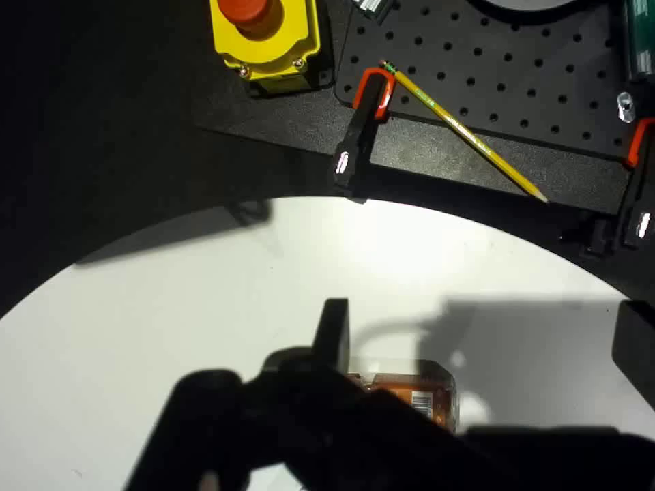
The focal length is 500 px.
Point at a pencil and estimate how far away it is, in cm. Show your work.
Location: (465, 131)
Endpoints: (381, 62), (545, 202)
Span in the image = sqrt((545 - 381)^2 + (202 - 62)^2) = 216 px
Real span ≈ 17.6 cm
Distance = focal length * real span / span in the image = 500 * 17.6 / 216 = 40.7 cm
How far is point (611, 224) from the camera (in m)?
0.41
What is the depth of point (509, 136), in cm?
40.3
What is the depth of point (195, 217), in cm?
49.4
